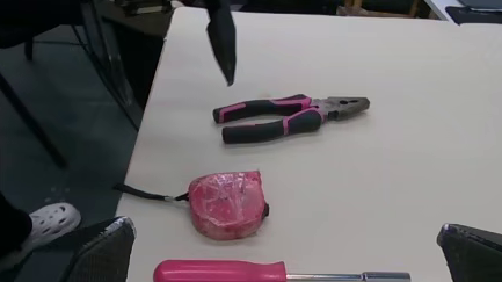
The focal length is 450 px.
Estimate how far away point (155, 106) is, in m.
0.457
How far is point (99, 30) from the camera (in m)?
0.344
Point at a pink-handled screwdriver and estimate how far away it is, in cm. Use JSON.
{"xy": [179, 277], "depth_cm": 29.1}
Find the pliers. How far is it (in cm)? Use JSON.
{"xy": [305, 113], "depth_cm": 42.7}
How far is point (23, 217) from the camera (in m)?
1.049
